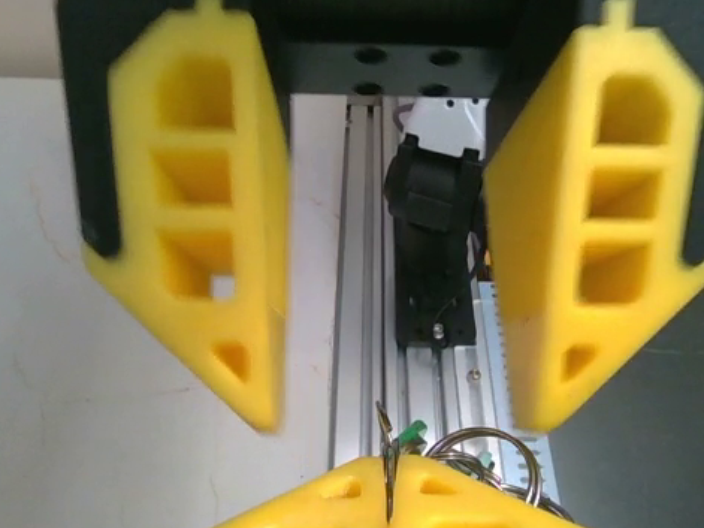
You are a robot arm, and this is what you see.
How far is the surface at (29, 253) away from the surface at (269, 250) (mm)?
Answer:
~570 mm
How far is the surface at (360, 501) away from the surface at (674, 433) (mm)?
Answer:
~477 mm
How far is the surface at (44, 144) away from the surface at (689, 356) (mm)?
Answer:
~705 mm
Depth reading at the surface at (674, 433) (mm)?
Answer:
About 460 mm.
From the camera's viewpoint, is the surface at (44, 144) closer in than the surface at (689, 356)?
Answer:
no
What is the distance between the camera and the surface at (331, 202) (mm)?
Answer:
That's 624 mm.
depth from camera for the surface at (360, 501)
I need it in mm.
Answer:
The surface at (360, 501) sits about 76 mm away.
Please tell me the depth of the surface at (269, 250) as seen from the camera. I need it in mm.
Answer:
Depth: 90 mm.
